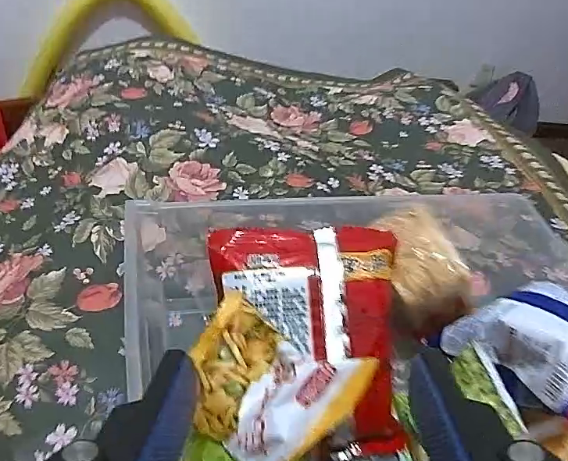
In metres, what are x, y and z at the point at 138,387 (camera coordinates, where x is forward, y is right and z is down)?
(0.164, -0.054, 0.057)

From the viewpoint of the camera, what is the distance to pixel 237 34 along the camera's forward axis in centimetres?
135.5

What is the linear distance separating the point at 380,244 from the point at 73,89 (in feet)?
1.35

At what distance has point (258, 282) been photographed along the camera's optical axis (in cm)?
22.0

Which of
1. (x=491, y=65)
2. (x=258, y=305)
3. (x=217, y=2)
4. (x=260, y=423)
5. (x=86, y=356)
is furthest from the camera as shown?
(x=491, y=65)

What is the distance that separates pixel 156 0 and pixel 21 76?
0.47 meters

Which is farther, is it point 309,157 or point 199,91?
point 199,91

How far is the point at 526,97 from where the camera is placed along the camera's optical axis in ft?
4.62

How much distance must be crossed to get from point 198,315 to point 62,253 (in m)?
0.11

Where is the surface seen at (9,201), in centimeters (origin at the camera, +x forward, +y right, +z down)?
(37.6, -24.3, -2.6)

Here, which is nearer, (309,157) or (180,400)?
(180,400)

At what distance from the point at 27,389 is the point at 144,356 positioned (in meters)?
0.10

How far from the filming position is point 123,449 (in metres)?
0.08

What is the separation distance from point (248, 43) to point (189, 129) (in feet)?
3.51

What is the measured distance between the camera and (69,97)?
471 millimetres

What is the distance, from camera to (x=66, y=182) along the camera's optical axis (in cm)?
38.5

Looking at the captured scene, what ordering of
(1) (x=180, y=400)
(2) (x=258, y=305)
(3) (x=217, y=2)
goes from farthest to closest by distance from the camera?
(3) (x=217, y=2) > (2) (x=258, y=305) > (1) (x=180, y=400)

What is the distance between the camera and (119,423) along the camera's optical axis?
8.4 cm

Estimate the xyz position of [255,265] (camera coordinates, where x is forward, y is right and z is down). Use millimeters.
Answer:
(224, -13, 16)

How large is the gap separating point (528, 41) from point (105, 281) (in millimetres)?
1823

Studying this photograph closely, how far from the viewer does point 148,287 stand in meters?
0.21

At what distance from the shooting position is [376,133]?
1.804ft

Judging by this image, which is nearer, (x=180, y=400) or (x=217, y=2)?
(x=180, y=400)
